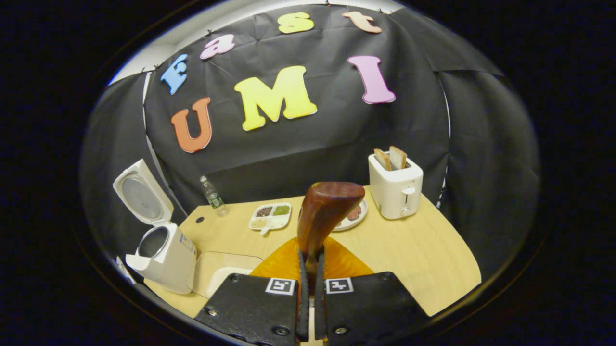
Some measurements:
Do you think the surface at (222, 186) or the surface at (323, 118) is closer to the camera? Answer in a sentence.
The surface at (323, 118) is the nearer one.
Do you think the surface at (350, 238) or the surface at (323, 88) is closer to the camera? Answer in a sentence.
The surface at (350, 238) is the nearer one.
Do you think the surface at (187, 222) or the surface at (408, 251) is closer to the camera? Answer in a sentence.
The surface at (408, 251) is the nearer one.
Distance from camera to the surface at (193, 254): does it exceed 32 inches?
no
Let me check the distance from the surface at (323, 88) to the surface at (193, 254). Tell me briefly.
35.8 inches or so.
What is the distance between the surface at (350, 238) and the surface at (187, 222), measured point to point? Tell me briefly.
roughly 31.9 inches
